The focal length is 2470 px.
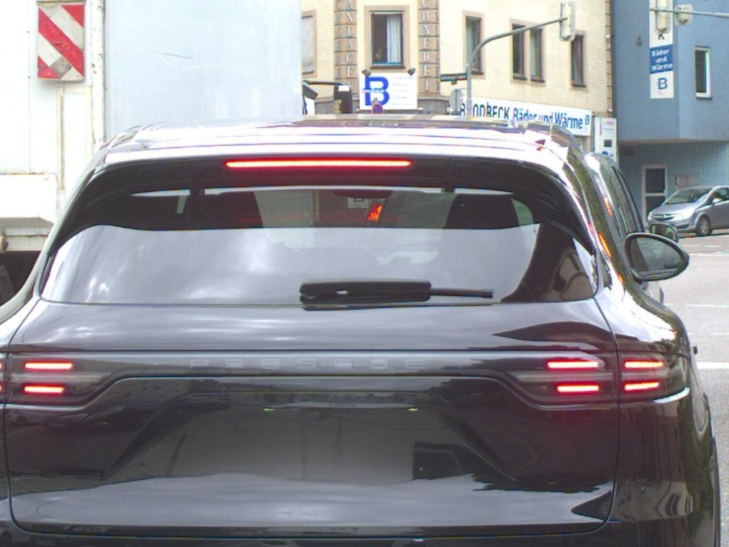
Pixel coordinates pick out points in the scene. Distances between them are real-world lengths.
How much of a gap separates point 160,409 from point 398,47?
226ft

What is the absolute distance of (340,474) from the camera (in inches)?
220

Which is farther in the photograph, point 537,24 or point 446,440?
point 537,24

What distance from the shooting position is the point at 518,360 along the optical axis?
5521mm

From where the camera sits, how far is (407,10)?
226 feet

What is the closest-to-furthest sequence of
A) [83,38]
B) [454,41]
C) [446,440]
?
[446,440], [83,38], [454,41]

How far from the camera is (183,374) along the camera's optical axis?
5788mm

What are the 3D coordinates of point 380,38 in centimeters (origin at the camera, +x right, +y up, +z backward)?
(44, 652, -6882)

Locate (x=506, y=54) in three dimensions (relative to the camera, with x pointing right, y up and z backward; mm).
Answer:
(4128, 6308, -71443)

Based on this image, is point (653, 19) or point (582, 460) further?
point (653, 19)

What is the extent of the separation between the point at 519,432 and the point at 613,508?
283mm

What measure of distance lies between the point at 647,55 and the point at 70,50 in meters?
66.4

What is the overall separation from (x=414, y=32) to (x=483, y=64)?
2.42m

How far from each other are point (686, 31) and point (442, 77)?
828cm

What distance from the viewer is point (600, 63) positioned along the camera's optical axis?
77112 mm

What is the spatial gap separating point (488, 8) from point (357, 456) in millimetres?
65617

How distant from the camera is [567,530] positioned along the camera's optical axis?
5.46 m

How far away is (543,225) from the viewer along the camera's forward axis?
563 cm

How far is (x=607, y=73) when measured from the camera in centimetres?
7707

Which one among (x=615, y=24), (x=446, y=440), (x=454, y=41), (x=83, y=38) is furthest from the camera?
(x=615, y=24)

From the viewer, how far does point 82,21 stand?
13.1m

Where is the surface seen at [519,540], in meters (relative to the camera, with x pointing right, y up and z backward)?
(0.35, -0.60, -5.55)

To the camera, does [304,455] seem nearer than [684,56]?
Yes
